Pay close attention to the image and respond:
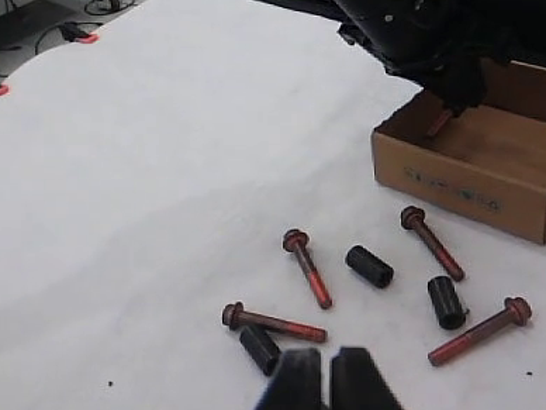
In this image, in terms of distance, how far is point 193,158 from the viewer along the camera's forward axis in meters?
0.638

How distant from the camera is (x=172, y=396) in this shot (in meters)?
0.453

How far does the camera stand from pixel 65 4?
275.2 cm

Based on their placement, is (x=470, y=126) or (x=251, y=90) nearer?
(x=470, y=126)

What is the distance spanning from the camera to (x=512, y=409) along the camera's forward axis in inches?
15.66

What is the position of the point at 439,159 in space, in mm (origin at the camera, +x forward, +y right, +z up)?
(504, 125, 34)

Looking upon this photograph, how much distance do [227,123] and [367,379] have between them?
586 mm

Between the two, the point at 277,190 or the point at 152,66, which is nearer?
the point at 277,190

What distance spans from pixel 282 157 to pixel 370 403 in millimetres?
531

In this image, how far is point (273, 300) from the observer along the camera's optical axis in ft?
1.626

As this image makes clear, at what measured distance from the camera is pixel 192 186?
608mm

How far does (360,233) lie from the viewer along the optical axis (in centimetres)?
52.7

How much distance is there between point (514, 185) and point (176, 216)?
0.276m

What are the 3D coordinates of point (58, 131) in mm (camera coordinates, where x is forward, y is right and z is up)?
(713, -217, 74)

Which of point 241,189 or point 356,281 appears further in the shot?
point 241,189

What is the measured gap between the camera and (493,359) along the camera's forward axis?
1.392 ft

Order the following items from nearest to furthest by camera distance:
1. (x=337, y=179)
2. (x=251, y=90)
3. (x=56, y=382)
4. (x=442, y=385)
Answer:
(x=442, y=385) → (x=56, y=382) → (x=337, y=179) → (x=251, y=90)

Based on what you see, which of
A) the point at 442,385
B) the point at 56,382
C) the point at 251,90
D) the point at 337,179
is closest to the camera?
the point at 442,385

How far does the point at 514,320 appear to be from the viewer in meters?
0.436

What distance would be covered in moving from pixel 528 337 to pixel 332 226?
172 millimetres

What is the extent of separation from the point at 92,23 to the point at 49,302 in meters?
2.234

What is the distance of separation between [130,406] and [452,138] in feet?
1.108

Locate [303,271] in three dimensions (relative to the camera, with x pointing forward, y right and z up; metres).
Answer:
(0.504, 0.022, -0.049)
